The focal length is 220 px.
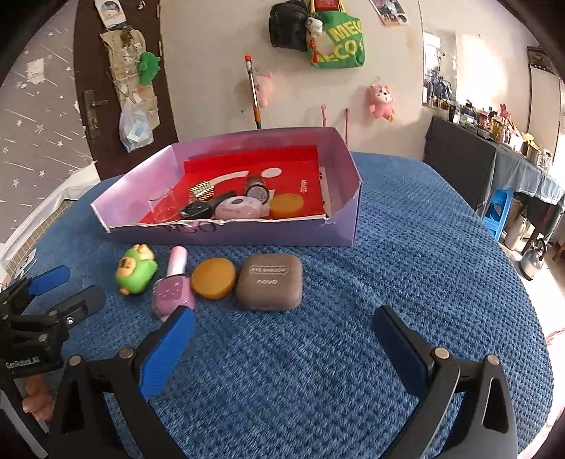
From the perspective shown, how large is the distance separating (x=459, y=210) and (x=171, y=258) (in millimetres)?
373

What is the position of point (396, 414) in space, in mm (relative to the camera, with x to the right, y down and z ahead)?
(68, 102, 87)

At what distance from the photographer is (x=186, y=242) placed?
21.7cm

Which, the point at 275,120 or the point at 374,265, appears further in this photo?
the point at 275,120

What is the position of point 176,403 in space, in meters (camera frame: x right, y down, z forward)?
(-0.071, 0.105, 0.102)

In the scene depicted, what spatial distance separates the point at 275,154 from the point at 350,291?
10.90 inches

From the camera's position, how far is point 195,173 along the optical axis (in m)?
0.375

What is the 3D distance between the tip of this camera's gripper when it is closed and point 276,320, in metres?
0.028

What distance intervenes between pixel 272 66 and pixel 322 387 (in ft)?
4.782

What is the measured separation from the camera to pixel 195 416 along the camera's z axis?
97 mm

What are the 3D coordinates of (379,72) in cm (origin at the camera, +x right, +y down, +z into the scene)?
(59.8, -106.9, 92.4)

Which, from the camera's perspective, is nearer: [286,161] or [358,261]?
[358,261]

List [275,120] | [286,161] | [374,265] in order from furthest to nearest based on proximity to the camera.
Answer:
[275,120], [286,161], [374,265]

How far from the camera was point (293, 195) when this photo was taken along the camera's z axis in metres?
0.242

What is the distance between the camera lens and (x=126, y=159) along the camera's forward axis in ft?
2.858

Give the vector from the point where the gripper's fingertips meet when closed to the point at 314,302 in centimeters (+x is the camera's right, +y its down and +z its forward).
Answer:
(2.2, 0.7, 2.9)

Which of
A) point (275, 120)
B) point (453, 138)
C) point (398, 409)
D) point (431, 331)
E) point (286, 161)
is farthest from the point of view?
point (275, 120)

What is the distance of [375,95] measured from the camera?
981 mm

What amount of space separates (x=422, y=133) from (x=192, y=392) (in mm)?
1693

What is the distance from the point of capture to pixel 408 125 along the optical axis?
3.662ft

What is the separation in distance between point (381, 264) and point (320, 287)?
0.062 metres

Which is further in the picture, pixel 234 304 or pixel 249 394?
pixel 234 304

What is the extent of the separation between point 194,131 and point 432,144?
166.6 cm

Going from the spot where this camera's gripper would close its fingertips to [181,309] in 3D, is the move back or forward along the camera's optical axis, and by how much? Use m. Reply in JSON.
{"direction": "back", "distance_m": 0.031}

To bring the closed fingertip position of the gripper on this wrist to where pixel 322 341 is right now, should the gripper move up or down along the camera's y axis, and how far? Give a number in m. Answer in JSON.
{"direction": "down", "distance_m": 0.028}

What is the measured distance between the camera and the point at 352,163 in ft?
0.618

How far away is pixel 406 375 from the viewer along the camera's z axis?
6.5 cm
